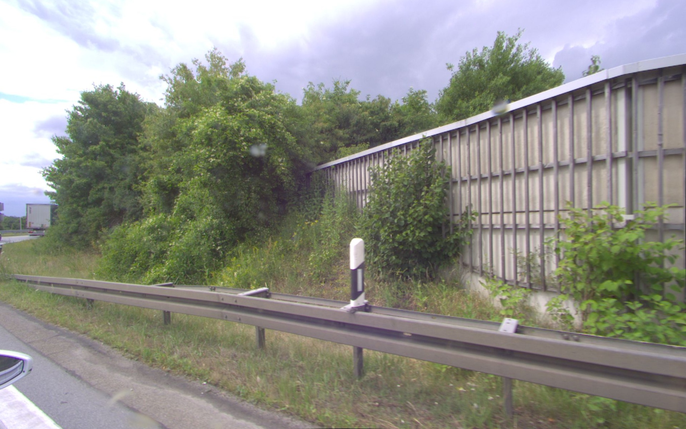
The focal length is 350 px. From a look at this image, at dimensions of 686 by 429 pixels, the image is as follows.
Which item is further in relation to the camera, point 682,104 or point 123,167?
point 123,167

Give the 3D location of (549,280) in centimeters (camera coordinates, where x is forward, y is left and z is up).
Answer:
(460, -270, -75)

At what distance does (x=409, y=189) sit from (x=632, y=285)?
10.8 feet

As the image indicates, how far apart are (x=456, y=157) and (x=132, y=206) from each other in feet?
54.0

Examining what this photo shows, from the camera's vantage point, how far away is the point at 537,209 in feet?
15.8

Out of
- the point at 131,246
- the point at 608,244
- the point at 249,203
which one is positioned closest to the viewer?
the point at 608,244

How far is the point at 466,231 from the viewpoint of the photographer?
5.86 meters

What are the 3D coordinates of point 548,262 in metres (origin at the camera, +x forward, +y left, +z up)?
(4.62, -2.71, -0.53)

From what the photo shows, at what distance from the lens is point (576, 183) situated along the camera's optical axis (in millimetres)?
4293

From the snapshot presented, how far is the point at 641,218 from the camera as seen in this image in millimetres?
3735

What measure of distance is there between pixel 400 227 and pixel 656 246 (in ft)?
10.9

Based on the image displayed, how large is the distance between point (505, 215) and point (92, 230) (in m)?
18.3

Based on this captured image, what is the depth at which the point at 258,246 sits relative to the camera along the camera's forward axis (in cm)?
994

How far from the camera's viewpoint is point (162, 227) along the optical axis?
11.0 meters

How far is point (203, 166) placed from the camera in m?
8.99

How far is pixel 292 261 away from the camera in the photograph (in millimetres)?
8548

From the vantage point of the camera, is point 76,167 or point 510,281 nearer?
point 510,281

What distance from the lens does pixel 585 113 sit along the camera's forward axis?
4253 millimetres

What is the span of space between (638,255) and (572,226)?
0.60 meters

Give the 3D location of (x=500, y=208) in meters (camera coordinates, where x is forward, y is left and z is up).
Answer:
(5.33, -2.38, 0.19)

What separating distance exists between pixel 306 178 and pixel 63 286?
274 inches

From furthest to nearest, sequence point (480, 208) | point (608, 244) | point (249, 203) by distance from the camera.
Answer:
point (249, 203)
point (480, 208)
point (608, 244)

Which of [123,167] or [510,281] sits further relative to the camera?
[123,167]
